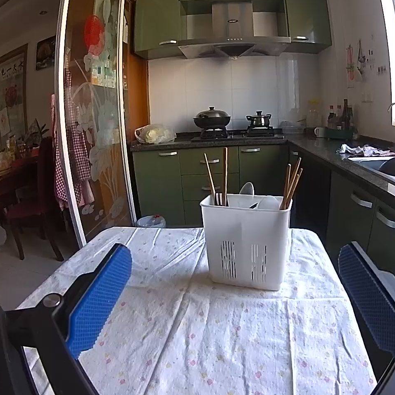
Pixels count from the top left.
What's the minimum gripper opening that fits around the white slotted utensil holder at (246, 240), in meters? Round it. about 0.14 meters
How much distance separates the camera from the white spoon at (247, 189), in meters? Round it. about 0.46 meters
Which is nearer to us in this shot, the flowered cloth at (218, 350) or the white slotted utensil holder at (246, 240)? the flowered cloth
